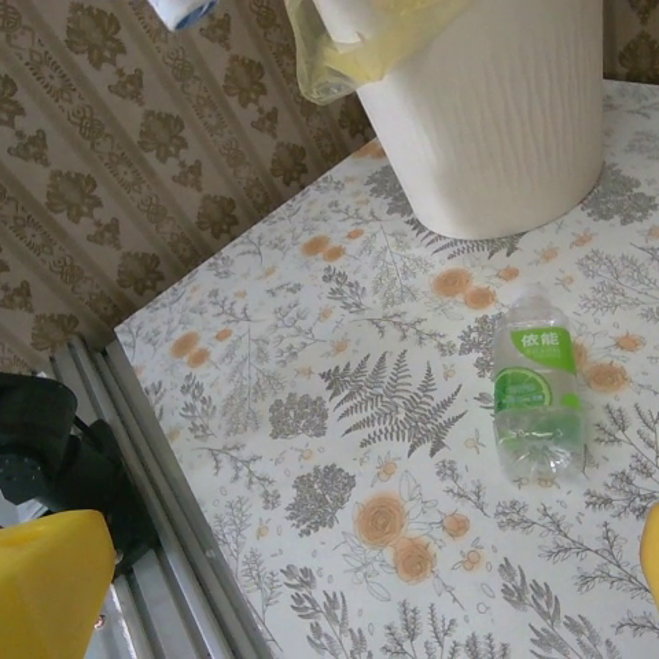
in the photo, which way should the gripper shift sideways to get in line with the green label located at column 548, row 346? Answer: Right.
Does pushing the gripper 7in ahead make its fingertips overshoot the green label? (Y/N) Answer: N.
